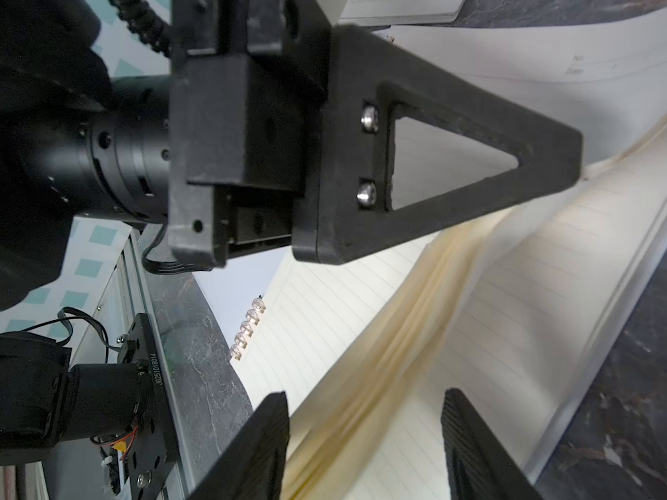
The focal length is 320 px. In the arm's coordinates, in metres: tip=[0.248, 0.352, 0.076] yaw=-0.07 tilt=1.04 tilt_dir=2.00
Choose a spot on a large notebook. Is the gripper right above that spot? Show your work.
Large notebook: at (651, 80)
Spot straight below the gripper: (455, 408)
Gap right in the image: about 0.097 m
Gap up in the image: about 0.113 m
Image right, in the arm's axes = (cos(yaw), sin(yaw)) = (cos(-0.07), sin(-0.07)) = (0.998, -0.070)
Image up, in the arm's axes = (-sin(yaw), cos(yaw)) = (0.070, 0.998)
Move = gap right * image right + gap up * image up = 0.097 * (0.998, -0.070) + 0.113 * (0.070, 0.998) = (0.105, 0.106) m
Goal = tip + move = (0.248, 0.352) + (0.105, 0.106) = (0.353, 0.458) m
Length of the move = sqrt(0.105^2 + 0.106^2) = 0.149 m
Lined up (within 0.02 m)? 0.149 >= 0.02, so no
